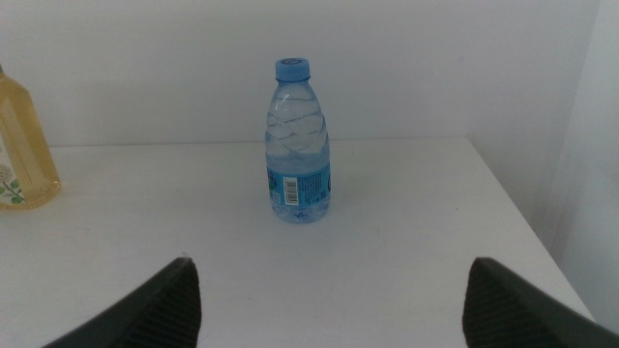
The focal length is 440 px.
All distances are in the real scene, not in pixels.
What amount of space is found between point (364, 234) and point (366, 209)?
1.86 inches

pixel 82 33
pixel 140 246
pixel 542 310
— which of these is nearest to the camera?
pixel 542 310

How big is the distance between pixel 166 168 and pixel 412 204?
32.6 centimetres

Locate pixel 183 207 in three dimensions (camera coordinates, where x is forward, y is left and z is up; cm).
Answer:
(50.1, 14.4, -3.9)

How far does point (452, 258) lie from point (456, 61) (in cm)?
31.0

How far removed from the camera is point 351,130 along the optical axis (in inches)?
26.03

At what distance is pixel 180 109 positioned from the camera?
25.41 inches

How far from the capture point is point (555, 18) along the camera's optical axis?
0.573 meters

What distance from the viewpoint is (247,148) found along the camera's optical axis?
0.644m

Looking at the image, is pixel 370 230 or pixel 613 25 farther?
pixel 613 25

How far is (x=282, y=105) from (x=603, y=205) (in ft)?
1.440

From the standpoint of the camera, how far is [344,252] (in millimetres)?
423

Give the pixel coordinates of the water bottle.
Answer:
[297, 146]

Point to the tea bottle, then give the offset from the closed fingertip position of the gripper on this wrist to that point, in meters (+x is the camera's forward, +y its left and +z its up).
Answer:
(24, 146), offset (0.369, 0.323, 0.061)

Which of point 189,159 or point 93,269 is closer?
point 93,269

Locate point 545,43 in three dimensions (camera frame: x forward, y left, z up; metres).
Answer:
(0.591, -0.316, 0.174)

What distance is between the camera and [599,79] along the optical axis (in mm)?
563

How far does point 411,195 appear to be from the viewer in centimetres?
51.3

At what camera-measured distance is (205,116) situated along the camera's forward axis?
25.61 inches
